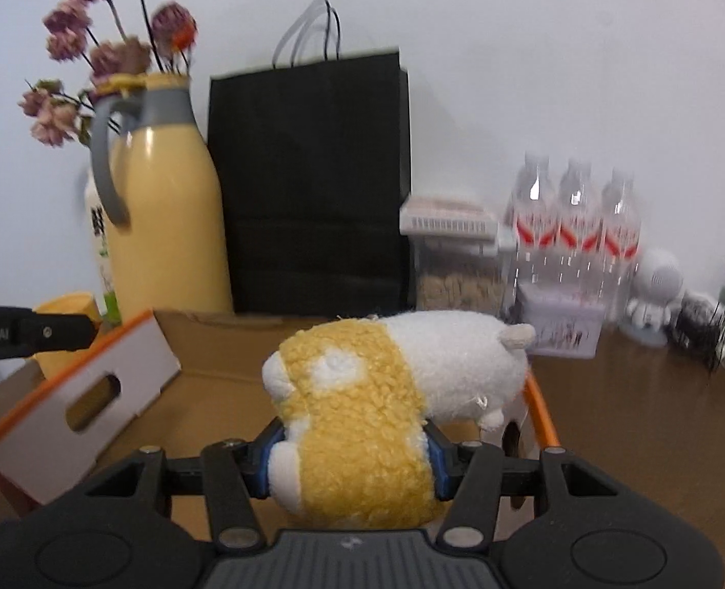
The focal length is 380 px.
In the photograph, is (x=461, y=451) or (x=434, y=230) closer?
(x=461, y=451)

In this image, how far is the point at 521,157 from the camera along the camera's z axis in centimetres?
46.4

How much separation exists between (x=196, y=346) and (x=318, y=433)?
0.283 metres

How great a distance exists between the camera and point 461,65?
438 millimetres

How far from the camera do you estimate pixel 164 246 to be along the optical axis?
13.28 inches

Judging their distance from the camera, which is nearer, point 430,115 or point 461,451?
point 461,451

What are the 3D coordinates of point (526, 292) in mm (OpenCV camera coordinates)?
(188, -6, 408)

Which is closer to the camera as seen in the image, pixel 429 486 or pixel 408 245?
pixel 429 486

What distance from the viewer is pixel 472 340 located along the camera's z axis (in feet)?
0.460

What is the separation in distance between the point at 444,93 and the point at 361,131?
0.535 ft

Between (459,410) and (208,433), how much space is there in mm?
217

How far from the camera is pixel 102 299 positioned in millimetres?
703

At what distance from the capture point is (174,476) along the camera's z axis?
0.080 m

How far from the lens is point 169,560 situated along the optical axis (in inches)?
1.65

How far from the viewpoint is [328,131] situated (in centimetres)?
40.2

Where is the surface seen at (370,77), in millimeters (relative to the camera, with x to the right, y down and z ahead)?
(10, -235, 364)

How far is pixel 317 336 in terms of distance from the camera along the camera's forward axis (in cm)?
13.6

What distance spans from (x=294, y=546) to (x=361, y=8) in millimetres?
593

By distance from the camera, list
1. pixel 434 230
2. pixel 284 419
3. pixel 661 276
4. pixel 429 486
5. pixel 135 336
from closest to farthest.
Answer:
pixel 429 486 → pixel 284 419 → pixel 135 336 → pixel 434 230 → pixel 661 276

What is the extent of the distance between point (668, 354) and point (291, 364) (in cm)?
51.9

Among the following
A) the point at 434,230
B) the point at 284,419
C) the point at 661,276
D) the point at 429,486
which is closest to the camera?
the point at 429,486

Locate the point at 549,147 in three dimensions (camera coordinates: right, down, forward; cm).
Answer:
(25.3, -20.7, 44.9)

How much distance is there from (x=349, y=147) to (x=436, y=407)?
13.37 inches
